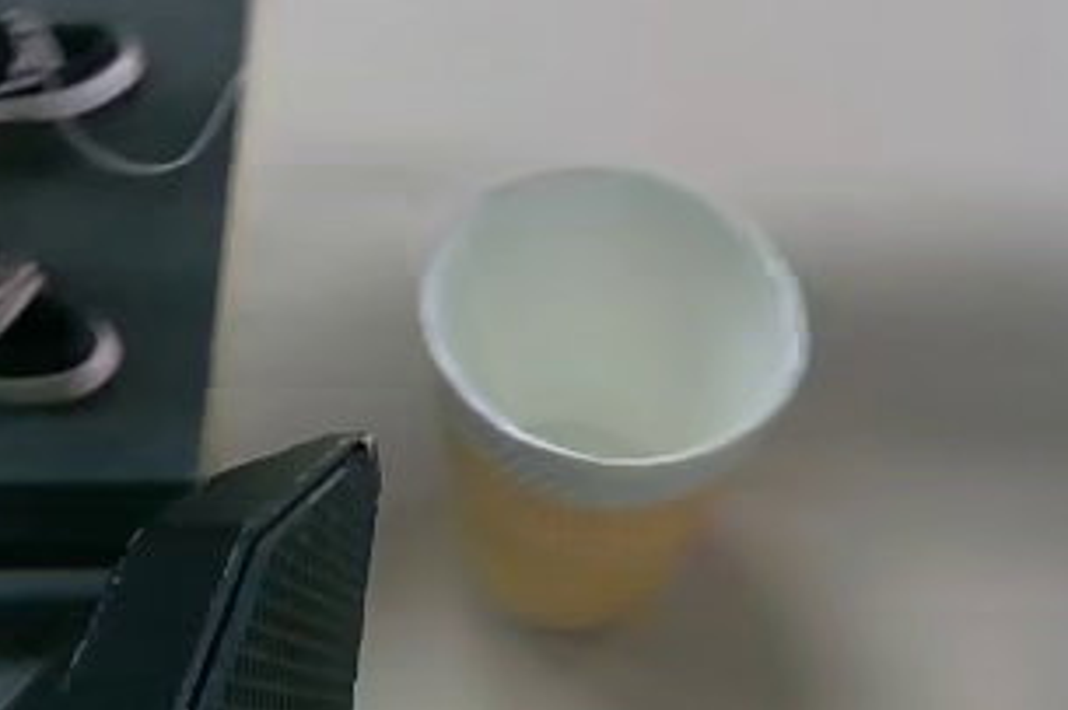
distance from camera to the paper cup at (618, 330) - 309 millimetres
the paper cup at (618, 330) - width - 68 millimetres
